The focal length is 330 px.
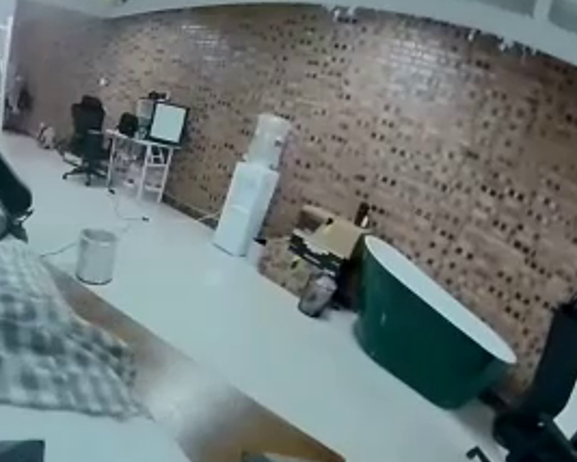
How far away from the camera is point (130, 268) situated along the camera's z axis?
85.09 inches

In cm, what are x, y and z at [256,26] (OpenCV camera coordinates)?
(-20.5, -218.6, 341.6)

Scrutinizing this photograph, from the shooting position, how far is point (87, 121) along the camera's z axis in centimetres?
355.1

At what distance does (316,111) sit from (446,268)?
5.741ft

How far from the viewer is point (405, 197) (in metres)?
2.91

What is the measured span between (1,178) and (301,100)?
333.7cm

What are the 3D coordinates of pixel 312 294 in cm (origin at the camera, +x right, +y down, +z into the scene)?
(19.7, 49.2, 265.6)

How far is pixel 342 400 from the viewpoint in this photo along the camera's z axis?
71.04 inches

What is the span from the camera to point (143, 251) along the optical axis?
8.126ft

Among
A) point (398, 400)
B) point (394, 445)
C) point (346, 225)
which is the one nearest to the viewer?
point (394, 445)

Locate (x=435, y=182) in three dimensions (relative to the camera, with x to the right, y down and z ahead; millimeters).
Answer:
(1192, -402, 2818)

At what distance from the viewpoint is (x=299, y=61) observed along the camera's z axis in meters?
3.26

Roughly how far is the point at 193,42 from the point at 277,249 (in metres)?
2.77

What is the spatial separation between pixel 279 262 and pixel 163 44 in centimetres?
325.9

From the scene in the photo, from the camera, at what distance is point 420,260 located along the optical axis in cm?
285.9

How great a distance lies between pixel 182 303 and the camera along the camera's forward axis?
2032 millimetres

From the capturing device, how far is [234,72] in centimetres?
353.8

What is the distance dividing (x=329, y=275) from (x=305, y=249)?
29.2cm

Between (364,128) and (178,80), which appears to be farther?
(178,80)

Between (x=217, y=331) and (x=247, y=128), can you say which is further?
(x=247, y=128)

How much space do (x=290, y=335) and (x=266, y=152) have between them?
5.431 feet

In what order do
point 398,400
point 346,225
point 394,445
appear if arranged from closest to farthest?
point 394,445 < point 398,400 < point 346,225

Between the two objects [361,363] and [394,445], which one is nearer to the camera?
[394,445]
